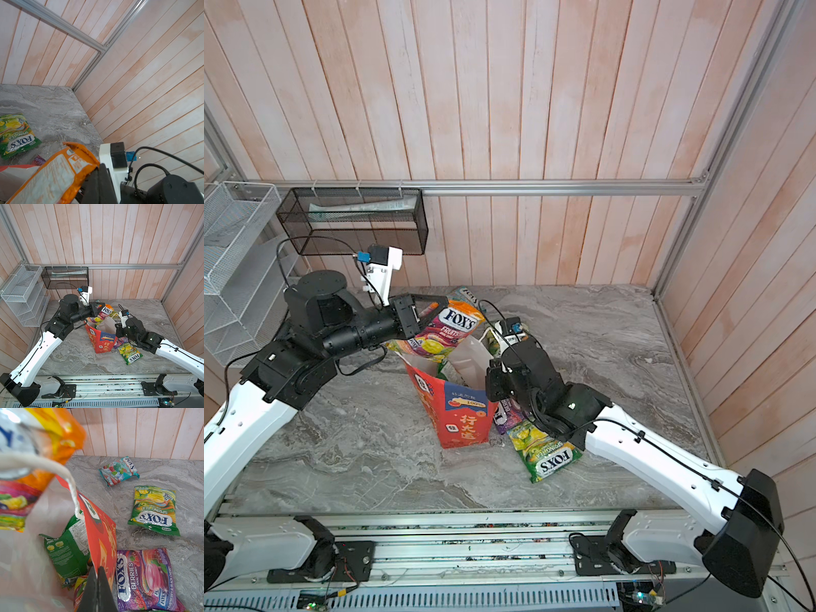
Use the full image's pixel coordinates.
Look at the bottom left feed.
| the teal pouch at (118, 470) depth (from camera) | 46.8 cm |
| farther from lens, the purple pouch at (144, 577) or point (201, 534) | point (201, 534) |
| the purple pouch at (144, 577) ↔ the dark green pouch at (68, 549) distance | 17.9 cm |
| shallower of point (168, 474) and the dark green pouch at (68, 549) | the dark green pouch at (68, 549) |
| point (178, 582) depth estimate | 28.6 cm |
| distance from camera to point (174, 602) | 24.2 cm |
